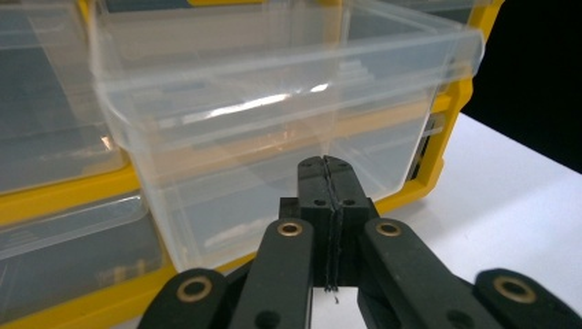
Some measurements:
The estimated depth of the spot at [493, 258] from the camera is 26.2 centimetres.
The z-distance from the camera to the spot at [85, 84] is 13.2 centimetres.
The spot at [77, 36] lies at roughly 11.8 centimetres from the camera.
The distance from the camera to the spot at [32, 137] is 13.4 centimetres.
The camera's distance to the spot at [44, 287] is greater than its distance to the spot at [35, 185] by 3.7 centimetres.
The camera's distance to the spot at [288, 266] comes out to 6.1 centimetres.
Taking depth into account, the spot at [32, 137] and the spot at [85, 84] are 3.5 centimetres apart.
The actual distance between the spot at [44, 287] and the spot at [77, 36] is close to 15.7 centimetres.
